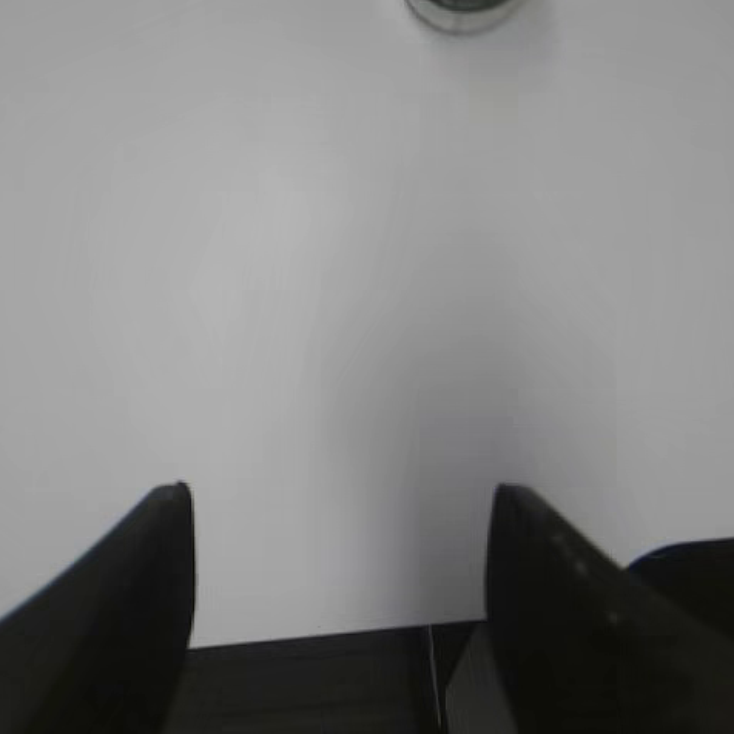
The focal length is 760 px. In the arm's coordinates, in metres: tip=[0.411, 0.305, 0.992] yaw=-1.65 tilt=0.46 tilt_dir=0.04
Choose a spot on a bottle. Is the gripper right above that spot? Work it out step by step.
Bottle: pixel (460, 20)
Spot straight below the gripper: (355, 461)
Error right in the image ≈ 0.046 m
Error up in the image ≈ 0.199 m
Image right, in the arm's axes = (cos(yaw), sin(yaw)) = (cos(-1.65), sin(-1.65)) = (-0.079, -0.997)
Image up, in the arm's axes = (-sin(yaw), cos(yaw)) = (0.997, -0.079)
Move = error right · image right + error up · image up = 0.046 · (-0.079, -0.997) + 0.199 · (0.997, -0.079) = (0.195, -0.062) m
Target = tip + move = (0.411, 0.305) + (0.195, -0.062) = (0.606, 0.243) m
Distance to move = √(0.195² + (-0.062)²) = 0.205 m
Lined up (within 0.02 m)? 0.205 ≥ 0.02, so no
